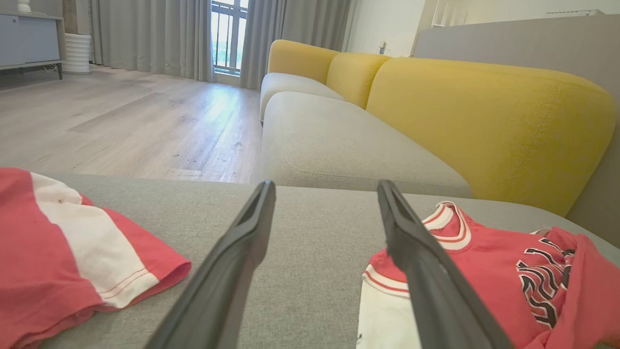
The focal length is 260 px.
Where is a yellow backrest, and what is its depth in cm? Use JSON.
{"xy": [513, 122], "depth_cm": 68.5}
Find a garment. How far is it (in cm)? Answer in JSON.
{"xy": [563, 301], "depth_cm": 23.5}
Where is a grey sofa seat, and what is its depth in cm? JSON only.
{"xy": [333, 149], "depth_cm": 68.4}
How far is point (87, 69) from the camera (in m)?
2.435
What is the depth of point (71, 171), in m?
0.959
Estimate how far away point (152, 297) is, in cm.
19.5
